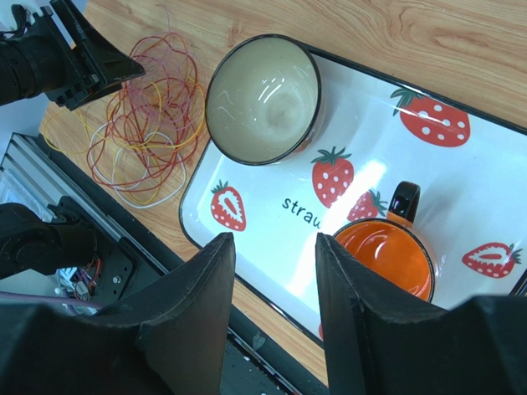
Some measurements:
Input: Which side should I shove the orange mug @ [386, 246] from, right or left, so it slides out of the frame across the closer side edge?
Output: Left.
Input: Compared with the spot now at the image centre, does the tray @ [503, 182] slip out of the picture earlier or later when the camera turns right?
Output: Later.
